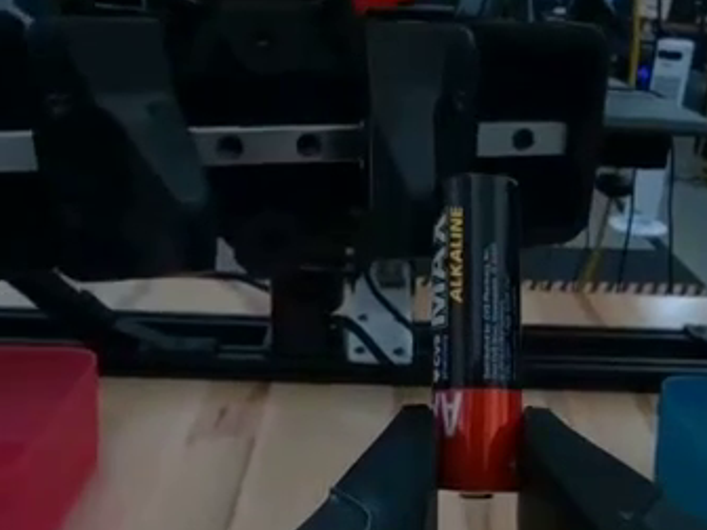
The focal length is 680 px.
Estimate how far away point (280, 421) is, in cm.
47.3
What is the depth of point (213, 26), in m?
0.177
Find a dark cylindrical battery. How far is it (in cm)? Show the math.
Location: (474, 266)
Edge pixels: (473, 175), (477, 490)
Size in the image = sqrt((477 - 473)**2 + (490 - 175)**2) = 315 px
Physical size ~ 4.7 cm
Distance from the camera = focal length * physical size / size in the image = 680 * 4.7 / 315 = 10.1 cm
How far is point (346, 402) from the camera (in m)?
0.497
